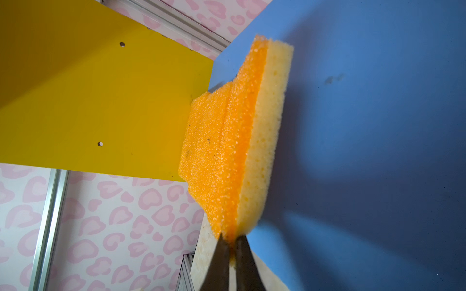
Q: What does the arm have to do, in the gripper's frame, to bring its fingertips to the blue board at <378, 126>? Answer in a sentence.
A: Relative to the gripper's fingertips, the blue board at <378, 126> is positioned 0.061 m to the right, 0.064 m up and 0.000 m forward.
